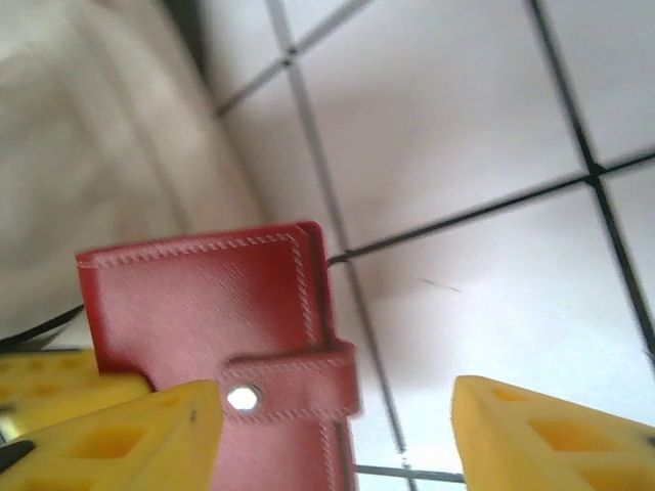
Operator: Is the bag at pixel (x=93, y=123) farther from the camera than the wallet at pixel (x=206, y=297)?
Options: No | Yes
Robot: Yes
